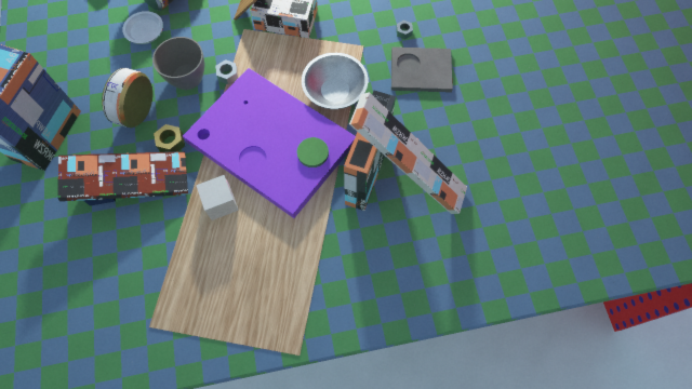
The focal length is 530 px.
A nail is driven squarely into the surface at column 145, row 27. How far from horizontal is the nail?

about 90 degrees

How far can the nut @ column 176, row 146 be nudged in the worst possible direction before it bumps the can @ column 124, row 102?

about 33 millimetres

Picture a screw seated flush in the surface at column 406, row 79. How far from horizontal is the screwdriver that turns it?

about 90 degrees

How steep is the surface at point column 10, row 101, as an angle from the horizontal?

about 90 degrees

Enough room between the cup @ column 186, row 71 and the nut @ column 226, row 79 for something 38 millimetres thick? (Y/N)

N

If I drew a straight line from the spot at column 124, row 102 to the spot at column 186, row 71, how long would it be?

about 135 millimetres

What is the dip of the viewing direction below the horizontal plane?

about 67 degrees

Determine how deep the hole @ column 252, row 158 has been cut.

about 3 millimetres

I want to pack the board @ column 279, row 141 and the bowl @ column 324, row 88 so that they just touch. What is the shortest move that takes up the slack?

about 9 millimetres

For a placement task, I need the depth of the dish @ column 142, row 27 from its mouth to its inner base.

about 8 millimetres

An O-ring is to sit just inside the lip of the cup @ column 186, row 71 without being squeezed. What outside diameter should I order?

about 73 millimetres

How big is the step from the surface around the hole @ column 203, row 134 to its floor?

about 14 millimetres

